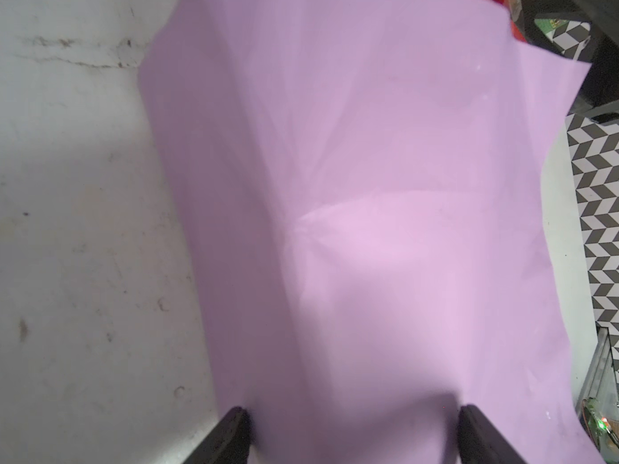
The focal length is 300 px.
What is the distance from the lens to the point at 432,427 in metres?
0.079

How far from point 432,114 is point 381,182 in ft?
0.077

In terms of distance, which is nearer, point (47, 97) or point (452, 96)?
point (452, 96)

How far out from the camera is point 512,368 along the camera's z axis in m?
0.109

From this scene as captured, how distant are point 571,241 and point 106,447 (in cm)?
63.8

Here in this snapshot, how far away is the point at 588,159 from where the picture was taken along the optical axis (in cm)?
52.4

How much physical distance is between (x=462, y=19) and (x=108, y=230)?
0.125 m

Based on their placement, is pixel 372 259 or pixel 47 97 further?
pixel 47 97

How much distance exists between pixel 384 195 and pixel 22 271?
10.6 centimetres

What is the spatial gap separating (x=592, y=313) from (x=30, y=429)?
77.2 cm

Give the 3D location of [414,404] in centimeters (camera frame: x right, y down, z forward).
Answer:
(2.8, 4.3, 7.7)

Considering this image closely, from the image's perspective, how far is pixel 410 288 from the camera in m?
0.072

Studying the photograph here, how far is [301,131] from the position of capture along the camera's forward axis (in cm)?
6.0

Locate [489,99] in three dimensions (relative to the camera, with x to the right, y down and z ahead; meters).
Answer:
(0.054, -0.037, 0.084)

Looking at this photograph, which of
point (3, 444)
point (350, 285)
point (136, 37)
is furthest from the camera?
point (136, 37)

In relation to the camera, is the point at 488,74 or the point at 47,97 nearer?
the point at 488,74

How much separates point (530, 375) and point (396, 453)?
3.15 inches

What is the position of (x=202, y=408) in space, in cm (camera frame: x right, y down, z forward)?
(-4.0, 6.3, 11.6)

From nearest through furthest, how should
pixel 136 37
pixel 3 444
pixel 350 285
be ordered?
pixel 350 285 < pixel 3 444 < pixel 136 37

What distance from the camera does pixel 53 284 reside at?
3.89 inches

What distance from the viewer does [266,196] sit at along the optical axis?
0.060 m

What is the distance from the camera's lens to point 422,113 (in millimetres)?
72

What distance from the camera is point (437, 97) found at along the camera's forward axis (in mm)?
74
